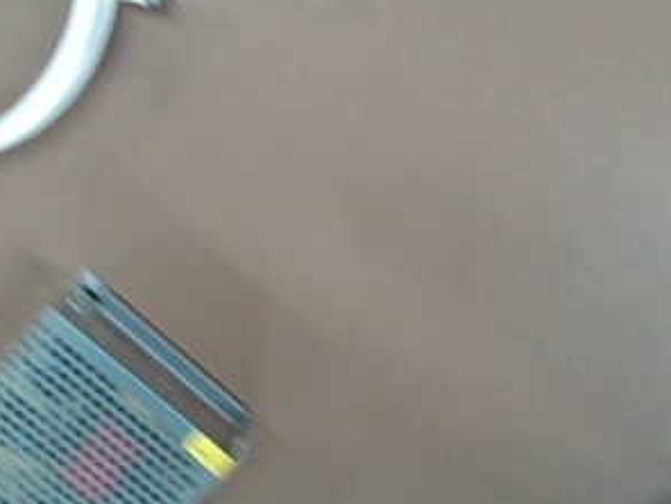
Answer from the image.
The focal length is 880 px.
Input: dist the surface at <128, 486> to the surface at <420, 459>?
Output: Approx. 0.132 meters
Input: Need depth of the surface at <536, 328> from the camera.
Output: Approx. 0.390 meters
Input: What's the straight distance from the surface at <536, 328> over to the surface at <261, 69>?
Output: Approx. 0.164 meters
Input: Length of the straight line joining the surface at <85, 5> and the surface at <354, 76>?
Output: Approx. 0.111 meters
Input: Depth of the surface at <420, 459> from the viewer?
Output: Approx. 0.408 meters
